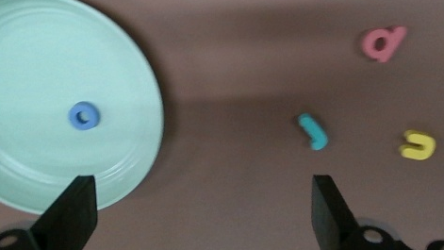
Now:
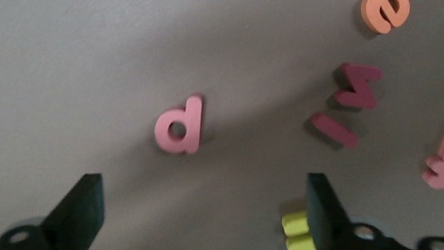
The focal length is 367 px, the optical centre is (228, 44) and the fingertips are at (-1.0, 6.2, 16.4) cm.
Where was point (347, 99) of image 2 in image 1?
out of view
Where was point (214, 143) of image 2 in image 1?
[394, 62]
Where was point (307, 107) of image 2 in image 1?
out of view
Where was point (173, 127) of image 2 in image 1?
[378, 41]
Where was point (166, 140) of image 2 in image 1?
[369, 46]
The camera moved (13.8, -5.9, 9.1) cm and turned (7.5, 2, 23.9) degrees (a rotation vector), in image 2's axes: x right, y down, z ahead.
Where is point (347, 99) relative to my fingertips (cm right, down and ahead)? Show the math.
Same point in image 1: out of view, so can't triangulate
Estimated depth ~ 21.1 cm
Right of the camera = (x - centre x) * depth / focal length = (347 - 228) * 21.1 / 367 = 6.8 cm
Down from the camera = (y - centre y) * depth / focal length = (99 - 44) * 21.1 / 367 = 3.2 cm
Offset = (right, down, depth) - fingertips = (6.8, 3.2, 21.1) - (-1.0, 6.2, 16.4) = (7.8, -3.0, 4.7) cm
Between the fingers? no
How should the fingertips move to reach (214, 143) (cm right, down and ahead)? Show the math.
Same point in image 1: (394, 62)
Lens distortion: small
Without the rotation = (394, 62) rotated by (-7.5, -2, -23.9) degrees = (383, 43)
Shift in x = 383 - 214 = 169 px
Pixels from centre = 383 - 228 = 155 px
Depth = (focal length * move right - pixels from centre * move ahead) / shift = (367 * 13.8 - 155 * 9.1) / 169 = (5064.6 - 1410.5) / 169 = 3654.1 / 169 = 21.6 cm
Right of the camera = (x - centre x) * depth / focal length = (214 - 228) * 21.6 / 367 = -0.8 cm
Down from the camera = (y - centre y) * depth / focal length = (143 - 44) * 21.6 / 367 = 5.8 cm
Offset = (right, down, depth) - fingertips = (-0.8, 5.8, 21.6) - (-1.0, 6.2, 16.4) = (0.2, -0.4, 5.2) cm
Between the fingers? no
